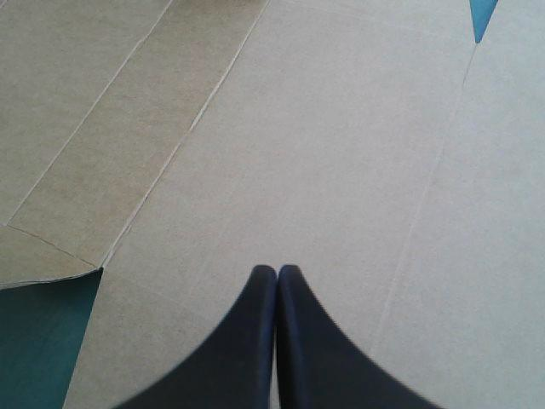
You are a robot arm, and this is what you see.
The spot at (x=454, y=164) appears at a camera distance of 29.8 cm.
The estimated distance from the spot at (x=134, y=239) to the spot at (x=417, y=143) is 21.6 cm.
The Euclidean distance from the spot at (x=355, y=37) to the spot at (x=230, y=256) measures 21.4 cm.
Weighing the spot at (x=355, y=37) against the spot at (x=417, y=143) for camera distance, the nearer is the spot at (x=417, y=143).
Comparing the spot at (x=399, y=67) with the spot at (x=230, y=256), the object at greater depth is the spot at (x=399, y=67).
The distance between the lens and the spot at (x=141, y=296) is 28.2 cm.
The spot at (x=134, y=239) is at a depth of 30.1 cm.
